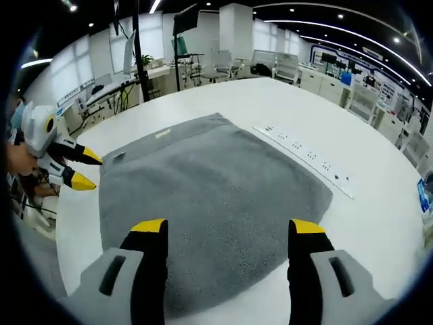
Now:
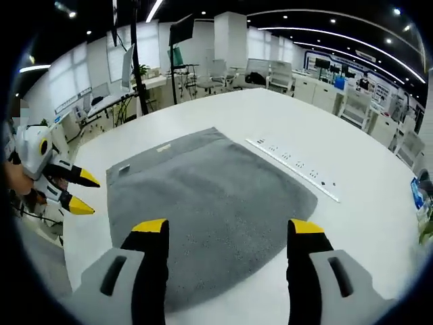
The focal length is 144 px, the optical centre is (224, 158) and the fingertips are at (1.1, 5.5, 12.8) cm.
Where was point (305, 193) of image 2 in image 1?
[320, 186]
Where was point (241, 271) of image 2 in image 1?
[246, 277]
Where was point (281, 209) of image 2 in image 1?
[293, 204]
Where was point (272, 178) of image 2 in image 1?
[283, 168]
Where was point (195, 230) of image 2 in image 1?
[193, 227]
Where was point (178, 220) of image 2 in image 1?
[174, 213]
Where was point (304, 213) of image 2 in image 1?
[319, 208]
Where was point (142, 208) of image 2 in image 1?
[136, 197]
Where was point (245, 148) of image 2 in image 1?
[253, 135]
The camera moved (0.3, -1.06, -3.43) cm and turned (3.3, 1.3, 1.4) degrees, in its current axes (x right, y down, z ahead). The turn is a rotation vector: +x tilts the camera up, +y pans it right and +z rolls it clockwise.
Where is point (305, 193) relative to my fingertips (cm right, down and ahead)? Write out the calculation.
In image 1: (320, 186)
Lens distortion: too large to triangulate
Depth by eye ≈ 24.4 cm
Right of the camera ≈ 16.0 cm
Down from the camera ≈ 6.8 cm
From the fingertips = (right, down, depth) − fingertips = (16.0, 6.8, 24.4) − (1.1, 5.5, 12.8) = (14.9, 1.3, 11.6) cm
If I closed now, would that point be between the fingertips? no
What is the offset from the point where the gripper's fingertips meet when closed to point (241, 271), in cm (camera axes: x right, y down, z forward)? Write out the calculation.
In image 1: (246, 277)
Lens distortion: noticeable, but triangulation still works here
Corrected for the turn = (246, 277) rotated by (-3.3, -1.3, -1.4) degrees = (247, 291)
Disparity in y = 291 − 271 = 20 px
Pixels from centre = 291 − 158 = 133 px
Depth = (focal length × move down − pixels from centre × move ahead) / disparity = (144 × (-1.06) − 133 × (-3.43)) / 20 = (-152.64 − (-456.19)) / 20 = 303.55 / 20 = 15.2 cm
Right of the camera ≈ 2.3 cm
Down from the camera ≈ 15.6 cm
From the fingertips = (right, down, depth) − fingertips = (2.3, 15.6, 15.2) − (1.1, 5.5, 12.8) = (1.2, 10.1, 2.4) cm
If I closed now, would that point be between the fingertips? no
